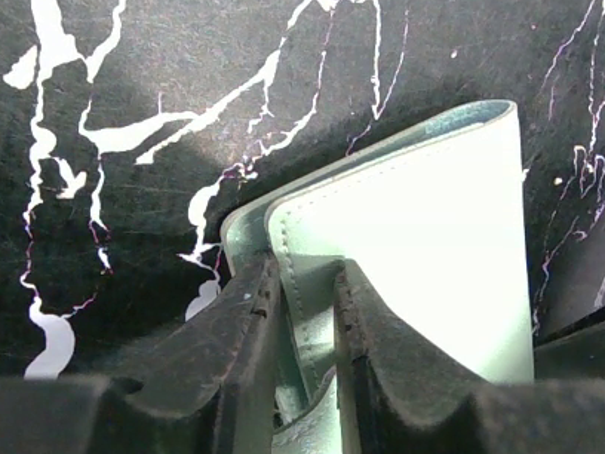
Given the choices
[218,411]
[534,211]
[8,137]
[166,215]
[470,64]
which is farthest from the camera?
[534,211]

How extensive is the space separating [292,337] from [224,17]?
0.235ft

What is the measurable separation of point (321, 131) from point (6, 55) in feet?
0.222

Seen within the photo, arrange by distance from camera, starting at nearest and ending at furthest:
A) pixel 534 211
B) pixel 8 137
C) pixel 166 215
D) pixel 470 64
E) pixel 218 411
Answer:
pixel 218 411 → pixel 8 137 → pixel 166 215 → pixel 470 64 → pixel 534 211

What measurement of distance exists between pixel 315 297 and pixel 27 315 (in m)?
0.060

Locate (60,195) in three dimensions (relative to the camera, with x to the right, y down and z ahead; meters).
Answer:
(-0.046, -0.006, 0.122)

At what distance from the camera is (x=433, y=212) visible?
154 millimetres

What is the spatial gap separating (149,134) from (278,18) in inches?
1.39

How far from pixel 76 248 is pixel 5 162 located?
0.074 feet

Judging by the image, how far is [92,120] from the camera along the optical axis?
0.119m

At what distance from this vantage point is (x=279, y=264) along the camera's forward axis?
140 mm

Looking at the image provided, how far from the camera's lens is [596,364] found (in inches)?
8.20

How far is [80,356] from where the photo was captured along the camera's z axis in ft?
0.455

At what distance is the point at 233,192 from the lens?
0.141 meters

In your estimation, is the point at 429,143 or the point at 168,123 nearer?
the point at 168,123

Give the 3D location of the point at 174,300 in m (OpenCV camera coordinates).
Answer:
(-0.029, 0.016, 0.145)

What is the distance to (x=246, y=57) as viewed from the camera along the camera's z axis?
13.0 cm

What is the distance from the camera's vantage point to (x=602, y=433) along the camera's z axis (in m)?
0.032

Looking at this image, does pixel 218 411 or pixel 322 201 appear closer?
pixel 218 411

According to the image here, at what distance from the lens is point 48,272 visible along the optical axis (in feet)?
0.417

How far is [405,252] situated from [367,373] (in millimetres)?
75

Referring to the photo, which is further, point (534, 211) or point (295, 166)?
point (534, 211)

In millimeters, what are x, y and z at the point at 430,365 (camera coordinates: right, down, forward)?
(17, 18, 85)
